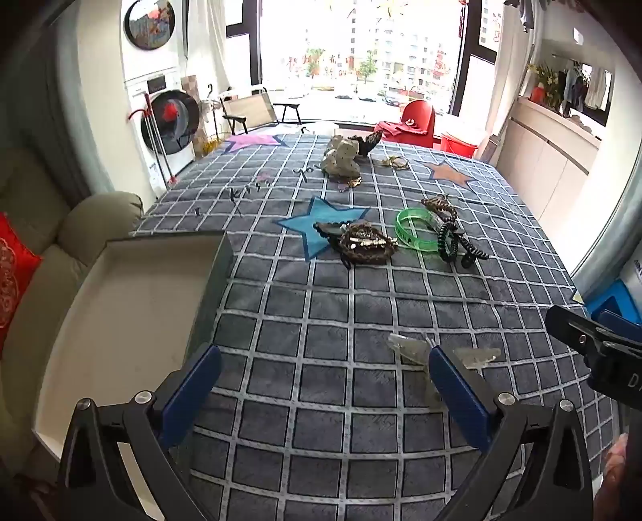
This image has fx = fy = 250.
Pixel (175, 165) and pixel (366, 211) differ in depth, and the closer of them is pixel (366, 211).
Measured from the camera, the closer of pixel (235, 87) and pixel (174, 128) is pixel (174, 128).
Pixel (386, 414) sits 6.5 in from the camera.
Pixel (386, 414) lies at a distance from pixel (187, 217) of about 16.1 in.
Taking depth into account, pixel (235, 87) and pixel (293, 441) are 92.4 in apart.
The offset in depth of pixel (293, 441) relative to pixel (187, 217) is -8.7 in.
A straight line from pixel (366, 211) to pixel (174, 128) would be 66.7 in long.
